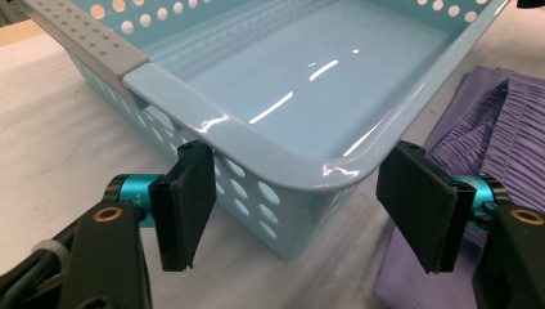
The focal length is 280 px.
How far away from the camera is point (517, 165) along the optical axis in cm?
13.2

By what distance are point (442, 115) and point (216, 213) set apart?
6.74 inches

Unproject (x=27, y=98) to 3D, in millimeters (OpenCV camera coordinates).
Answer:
(-164, -38, 185)

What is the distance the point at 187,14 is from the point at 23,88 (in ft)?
0.42

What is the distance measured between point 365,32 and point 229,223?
22.0 centimetres

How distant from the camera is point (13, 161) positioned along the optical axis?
15.4 centimetres

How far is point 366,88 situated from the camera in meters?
0.21

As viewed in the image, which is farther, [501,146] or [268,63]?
[268,63]

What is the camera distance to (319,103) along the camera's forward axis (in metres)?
0.20

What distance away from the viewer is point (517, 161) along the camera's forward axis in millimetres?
133

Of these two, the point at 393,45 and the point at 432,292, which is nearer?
the point at 432,292

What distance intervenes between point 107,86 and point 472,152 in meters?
0.20

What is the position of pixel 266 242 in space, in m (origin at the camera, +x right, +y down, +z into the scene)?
(-0.003, 0.041, 0.129)

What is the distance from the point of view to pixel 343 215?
144mm

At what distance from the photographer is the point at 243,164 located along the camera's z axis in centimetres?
6.8

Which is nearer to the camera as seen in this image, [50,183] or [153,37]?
[50,183]

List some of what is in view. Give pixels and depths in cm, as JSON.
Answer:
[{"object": "garment", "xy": [492, 122], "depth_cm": 16.1}]

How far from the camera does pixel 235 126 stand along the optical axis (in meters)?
0.07
